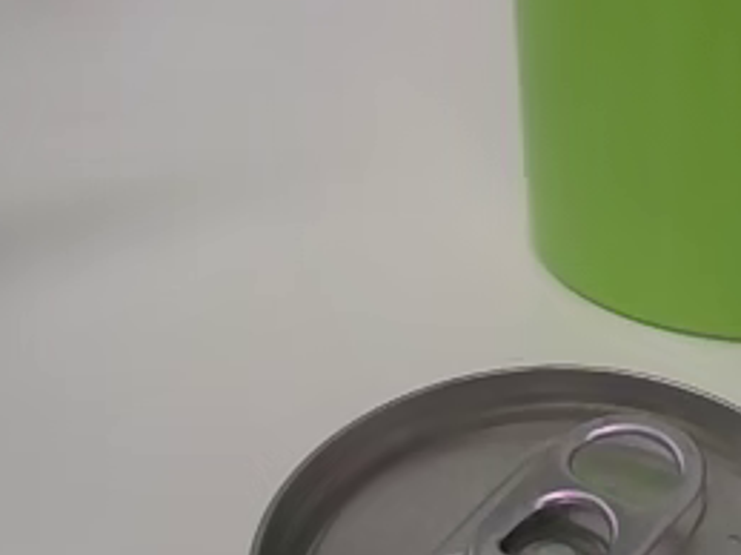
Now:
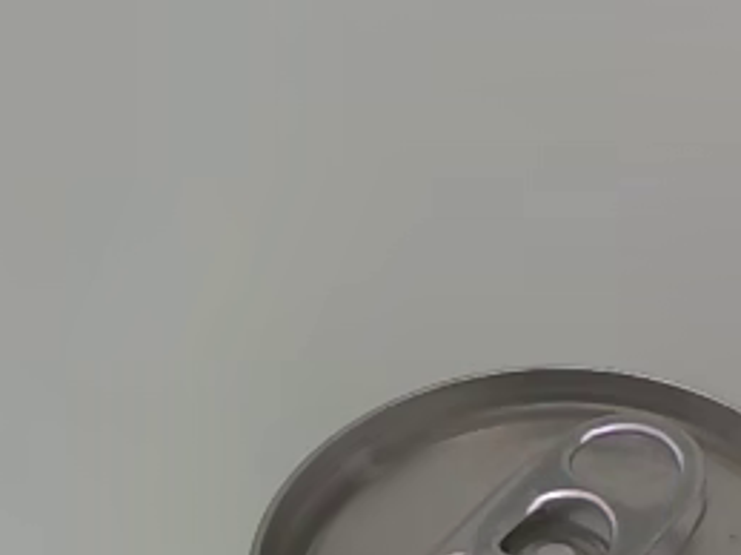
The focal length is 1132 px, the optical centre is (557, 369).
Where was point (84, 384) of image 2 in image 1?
out of view
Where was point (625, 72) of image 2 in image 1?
out of view
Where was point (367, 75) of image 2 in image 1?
out of view
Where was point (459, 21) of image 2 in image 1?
out of view
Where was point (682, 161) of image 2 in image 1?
out of view
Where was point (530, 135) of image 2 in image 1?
out of view
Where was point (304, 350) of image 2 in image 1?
out of view
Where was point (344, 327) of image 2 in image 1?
out of view
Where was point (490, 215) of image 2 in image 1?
out of view
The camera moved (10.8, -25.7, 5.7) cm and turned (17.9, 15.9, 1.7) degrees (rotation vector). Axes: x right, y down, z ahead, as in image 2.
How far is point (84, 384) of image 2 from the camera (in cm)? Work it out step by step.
In image 1: out of view, so can't triangulate
Depth by eye ≈ 46.8 cm
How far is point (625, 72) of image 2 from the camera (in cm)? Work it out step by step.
In image 1: out of view, so can't triangulate
Depth by eye ≈ 30.3 cm
